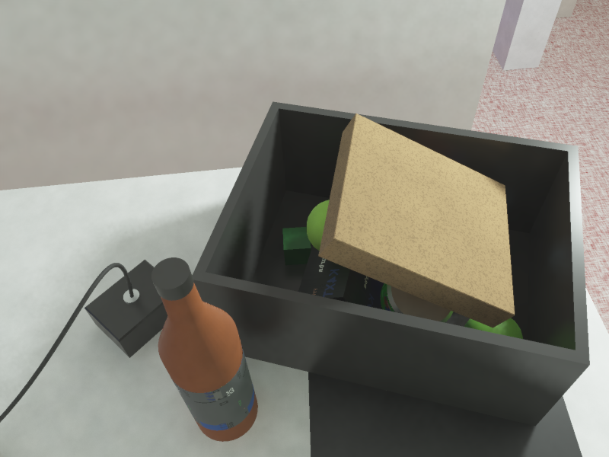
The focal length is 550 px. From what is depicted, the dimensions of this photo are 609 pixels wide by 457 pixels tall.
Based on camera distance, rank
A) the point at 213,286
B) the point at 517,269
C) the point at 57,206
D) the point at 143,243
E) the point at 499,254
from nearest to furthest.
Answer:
1. the point at 213,286
2. the point at 499,254
3. the point at 517,269
4. the point at 143,243
5. the point at 57,206

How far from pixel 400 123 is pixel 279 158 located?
187 millimetres

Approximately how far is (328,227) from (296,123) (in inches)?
9.40

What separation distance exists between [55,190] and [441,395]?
0.68 meters

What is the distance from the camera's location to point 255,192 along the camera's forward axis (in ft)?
2.34

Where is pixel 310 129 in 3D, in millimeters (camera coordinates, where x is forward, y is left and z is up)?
(764, -8, 139)

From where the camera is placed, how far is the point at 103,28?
90.7 cm

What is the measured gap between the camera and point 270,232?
0.83m

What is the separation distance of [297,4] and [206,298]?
0.55 meters

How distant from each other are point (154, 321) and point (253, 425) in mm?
186

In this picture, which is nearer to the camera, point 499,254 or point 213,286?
point 213,286

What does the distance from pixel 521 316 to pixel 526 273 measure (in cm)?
7.2

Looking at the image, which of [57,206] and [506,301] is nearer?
[506,301]

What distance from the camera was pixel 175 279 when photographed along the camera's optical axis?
426 mm

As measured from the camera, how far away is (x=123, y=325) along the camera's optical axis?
2.257ft

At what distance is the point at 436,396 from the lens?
0.65 meters

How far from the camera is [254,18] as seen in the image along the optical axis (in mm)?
920

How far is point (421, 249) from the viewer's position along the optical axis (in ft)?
1.92

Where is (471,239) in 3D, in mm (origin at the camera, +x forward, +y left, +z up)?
(626, -191, -13)

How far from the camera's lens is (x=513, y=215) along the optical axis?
79.1 cm

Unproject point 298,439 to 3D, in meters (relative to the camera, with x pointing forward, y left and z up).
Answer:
(0.642, 0.008, -0.247)

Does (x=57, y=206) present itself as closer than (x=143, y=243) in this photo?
No

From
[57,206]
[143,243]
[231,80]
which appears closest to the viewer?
[143,243]
